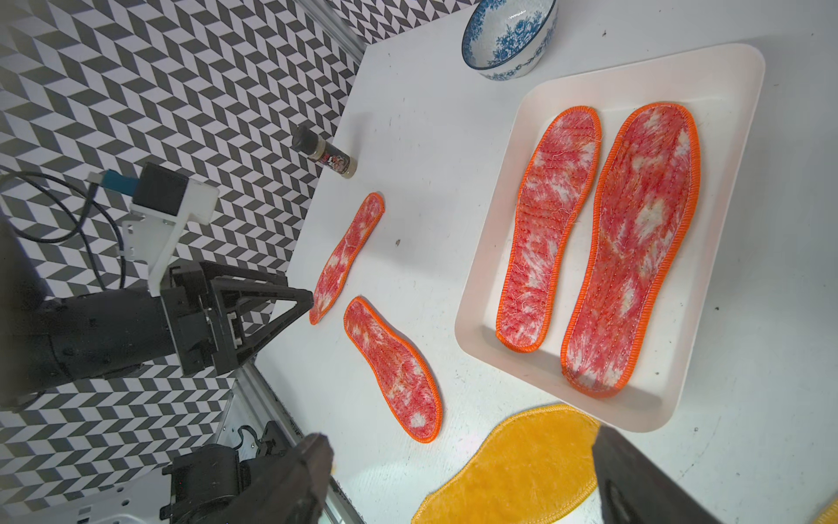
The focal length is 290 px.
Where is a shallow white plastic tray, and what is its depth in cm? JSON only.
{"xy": [711, 79], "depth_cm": 23.4}
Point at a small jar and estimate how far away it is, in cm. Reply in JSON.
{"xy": [307, 143], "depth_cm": 48.4}
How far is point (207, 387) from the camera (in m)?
0.626
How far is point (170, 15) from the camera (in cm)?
45.7
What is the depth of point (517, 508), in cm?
25.5
